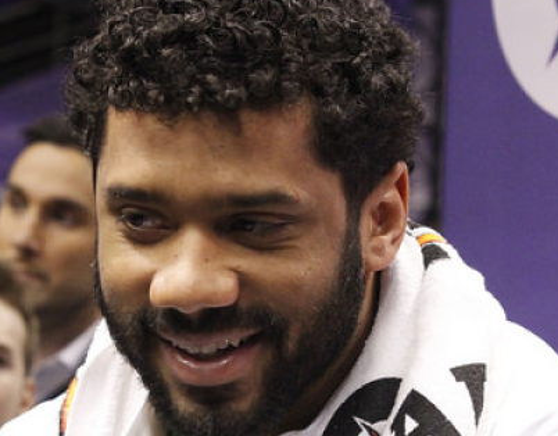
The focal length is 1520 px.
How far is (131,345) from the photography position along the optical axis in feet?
5.41

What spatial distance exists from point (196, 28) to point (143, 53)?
0.06m

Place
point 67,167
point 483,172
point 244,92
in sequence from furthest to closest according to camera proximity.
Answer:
1. point 67,167
2. point 483,172
3. point 244,92

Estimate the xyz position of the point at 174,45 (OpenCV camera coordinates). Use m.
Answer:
(-0.11, -0.18, 1.56)

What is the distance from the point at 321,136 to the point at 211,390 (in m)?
0.30

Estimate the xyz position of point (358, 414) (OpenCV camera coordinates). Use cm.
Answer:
(9, 22, 167)

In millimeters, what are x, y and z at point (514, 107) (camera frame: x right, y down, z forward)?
(322, -150, 2112)

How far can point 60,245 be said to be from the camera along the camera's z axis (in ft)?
13.2

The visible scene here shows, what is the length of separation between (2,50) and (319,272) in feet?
41.6

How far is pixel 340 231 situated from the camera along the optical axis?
1.61 meters

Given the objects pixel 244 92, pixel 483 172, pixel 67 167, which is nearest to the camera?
pixel 244 92

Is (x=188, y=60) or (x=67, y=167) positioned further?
(x=67, y=167)

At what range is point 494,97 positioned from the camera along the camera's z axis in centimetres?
214

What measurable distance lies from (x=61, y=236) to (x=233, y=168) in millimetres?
2552

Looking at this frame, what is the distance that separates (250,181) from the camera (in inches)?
60.6

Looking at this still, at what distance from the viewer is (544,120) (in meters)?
2.08

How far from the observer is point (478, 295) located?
1.72 m

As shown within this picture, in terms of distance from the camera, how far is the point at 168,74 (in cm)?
155

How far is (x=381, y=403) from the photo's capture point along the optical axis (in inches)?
65.6

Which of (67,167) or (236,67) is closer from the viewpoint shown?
(236,67)

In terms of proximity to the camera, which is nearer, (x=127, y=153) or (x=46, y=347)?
(x=127, y=153)

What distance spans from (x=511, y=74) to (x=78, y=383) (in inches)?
29.0

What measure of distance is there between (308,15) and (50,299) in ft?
8.31
